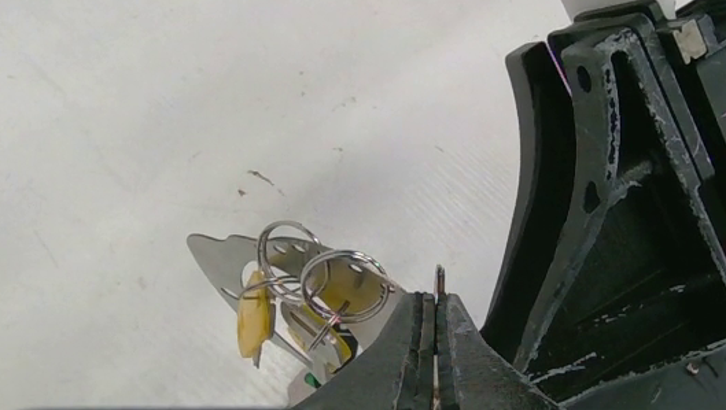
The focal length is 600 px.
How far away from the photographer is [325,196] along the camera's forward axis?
39.7 centimetres

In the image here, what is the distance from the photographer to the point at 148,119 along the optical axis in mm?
390

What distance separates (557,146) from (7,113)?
0.322 meters

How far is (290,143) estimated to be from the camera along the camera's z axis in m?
0.407

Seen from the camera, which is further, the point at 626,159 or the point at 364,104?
the point at 364,104

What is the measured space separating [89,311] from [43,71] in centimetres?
15.3

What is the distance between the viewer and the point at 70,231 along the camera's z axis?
352 mm

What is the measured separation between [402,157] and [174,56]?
0.163 metres

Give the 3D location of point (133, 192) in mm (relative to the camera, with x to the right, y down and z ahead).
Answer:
(-132, -7, 369)

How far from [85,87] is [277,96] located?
0.115 m

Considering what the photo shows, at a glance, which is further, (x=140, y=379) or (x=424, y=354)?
(x=140, y=379)

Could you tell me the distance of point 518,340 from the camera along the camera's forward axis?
19.5cm

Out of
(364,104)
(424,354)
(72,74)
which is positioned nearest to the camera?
(424,354)

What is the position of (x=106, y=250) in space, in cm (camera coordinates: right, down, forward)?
(-14.1, 2.6, 35.2)

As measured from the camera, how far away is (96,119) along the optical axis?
15.06 inches

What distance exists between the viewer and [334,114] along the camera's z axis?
424 mm

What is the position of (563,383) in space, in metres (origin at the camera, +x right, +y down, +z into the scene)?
(0.063, 0.056, 0.180)

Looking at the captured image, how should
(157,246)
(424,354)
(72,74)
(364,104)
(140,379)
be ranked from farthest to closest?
(364,104) > (72,74) > (157,246) > (140,379) > (424,354)

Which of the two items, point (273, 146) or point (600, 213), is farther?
point (273, 146)

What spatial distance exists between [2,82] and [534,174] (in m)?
0.327

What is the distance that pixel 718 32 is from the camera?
17.2cm

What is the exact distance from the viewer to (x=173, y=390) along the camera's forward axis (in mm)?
329

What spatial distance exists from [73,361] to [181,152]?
0.134 meters
